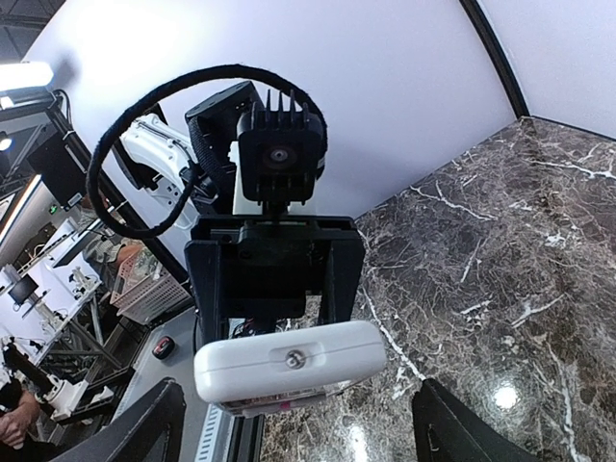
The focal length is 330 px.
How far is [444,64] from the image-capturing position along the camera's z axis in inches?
25.77

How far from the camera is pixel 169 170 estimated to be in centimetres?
35.6

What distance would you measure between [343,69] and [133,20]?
0.511 metres

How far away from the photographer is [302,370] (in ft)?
0.260

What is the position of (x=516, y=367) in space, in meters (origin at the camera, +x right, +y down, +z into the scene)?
(0.215, 0.134, 0.259)

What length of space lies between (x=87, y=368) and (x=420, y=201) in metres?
3.649

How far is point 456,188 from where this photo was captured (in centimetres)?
59.2

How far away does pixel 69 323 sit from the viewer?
109.44 inches

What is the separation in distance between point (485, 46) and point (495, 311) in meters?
0.657

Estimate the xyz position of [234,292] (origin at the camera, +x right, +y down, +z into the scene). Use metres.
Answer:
(-0.041, 0.038, 0.206)

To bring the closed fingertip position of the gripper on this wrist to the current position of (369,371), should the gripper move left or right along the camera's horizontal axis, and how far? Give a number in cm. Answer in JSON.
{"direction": "right", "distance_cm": 1.9}

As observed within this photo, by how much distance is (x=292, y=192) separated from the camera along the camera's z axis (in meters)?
0.166

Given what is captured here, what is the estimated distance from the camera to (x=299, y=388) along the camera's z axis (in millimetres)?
79

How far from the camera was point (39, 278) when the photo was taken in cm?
275.1

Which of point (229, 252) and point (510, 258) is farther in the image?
point (510, 258)

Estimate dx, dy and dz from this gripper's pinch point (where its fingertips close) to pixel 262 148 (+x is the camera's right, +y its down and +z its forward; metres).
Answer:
(-0.016, -0.088, 0.046)

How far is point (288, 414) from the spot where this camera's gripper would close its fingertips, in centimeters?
35.9

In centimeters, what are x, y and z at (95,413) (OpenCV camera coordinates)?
(-56.6, 50.6, 70.3)

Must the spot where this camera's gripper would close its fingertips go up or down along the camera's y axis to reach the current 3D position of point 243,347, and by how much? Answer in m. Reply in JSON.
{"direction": "up", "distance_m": 0.023}

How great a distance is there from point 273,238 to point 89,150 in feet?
2.696

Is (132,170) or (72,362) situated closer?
(132,170)

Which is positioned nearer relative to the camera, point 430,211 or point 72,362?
point 430,211

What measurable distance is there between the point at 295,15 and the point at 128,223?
667mm

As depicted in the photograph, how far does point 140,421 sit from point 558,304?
383 millimetres

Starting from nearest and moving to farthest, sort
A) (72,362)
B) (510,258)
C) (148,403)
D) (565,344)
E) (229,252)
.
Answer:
(148,403)
(229,252)
(565,344)
(510,258)
(72,362)

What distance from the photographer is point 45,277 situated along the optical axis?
2.870 meters

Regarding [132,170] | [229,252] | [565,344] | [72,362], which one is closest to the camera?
[229,252]
